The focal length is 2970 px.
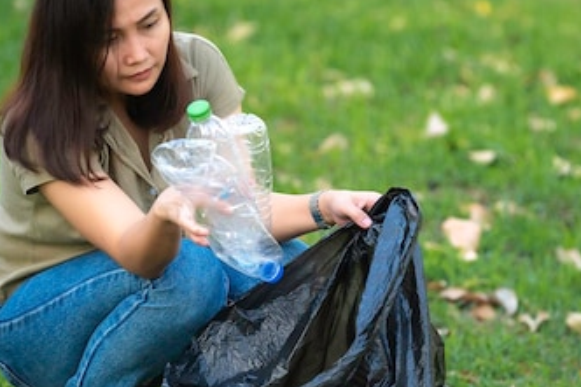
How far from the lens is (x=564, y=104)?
11987 millimetres

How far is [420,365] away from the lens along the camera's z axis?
5720mm

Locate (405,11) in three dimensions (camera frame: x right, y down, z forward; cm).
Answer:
(55, -87, 1414)

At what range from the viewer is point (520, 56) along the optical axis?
13064mm

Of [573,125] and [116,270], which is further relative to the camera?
[573,125]

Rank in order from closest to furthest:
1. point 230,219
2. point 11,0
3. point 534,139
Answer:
1. point 230,219
2. point 534,139
3. point 11,0

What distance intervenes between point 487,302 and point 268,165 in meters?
2.46

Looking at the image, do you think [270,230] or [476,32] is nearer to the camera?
[270,230]

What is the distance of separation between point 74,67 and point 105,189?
26cm

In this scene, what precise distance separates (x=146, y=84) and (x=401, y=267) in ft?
2.18

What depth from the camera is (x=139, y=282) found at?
6.01 meters

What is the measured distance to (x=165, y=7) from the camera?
239 inches

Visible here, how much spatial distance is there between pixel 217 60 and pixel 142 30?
63cm

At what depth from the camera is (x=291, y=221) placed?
251 inches

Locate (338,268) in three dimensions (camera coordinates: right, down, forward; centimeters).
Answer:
(10, 15, 599)

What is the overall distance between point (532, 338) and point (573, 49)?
530cm

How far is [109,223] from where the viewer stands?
5782 mm

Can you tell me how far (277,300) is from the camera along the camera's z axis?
19.9 feet

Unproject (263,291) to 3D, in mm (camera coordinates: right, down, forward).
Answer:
(-56, 201, 6101)

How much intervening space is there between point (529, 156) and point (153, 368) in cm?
471

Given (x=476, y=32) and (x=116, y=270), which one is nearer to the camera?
(x=116, y=270)

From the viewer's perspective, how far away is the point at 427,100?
11.9 metres

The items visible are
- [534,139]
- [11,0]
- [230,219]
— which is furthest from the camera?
[11,0]
